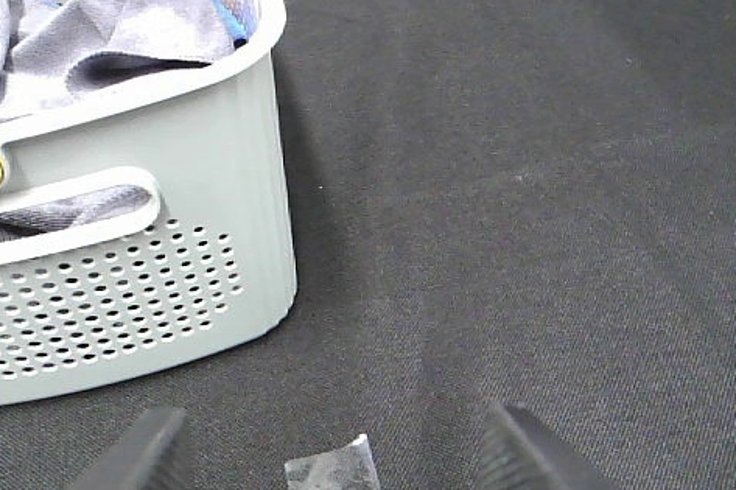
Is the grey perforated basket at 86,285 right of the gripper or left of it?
left
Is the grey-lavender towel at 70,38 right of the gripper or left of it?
left
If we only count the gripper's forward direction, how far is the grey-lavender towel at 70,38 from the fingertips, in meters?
around 0.410 m
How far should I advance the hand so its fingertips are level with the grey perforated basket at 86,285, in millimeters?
around 227 mm
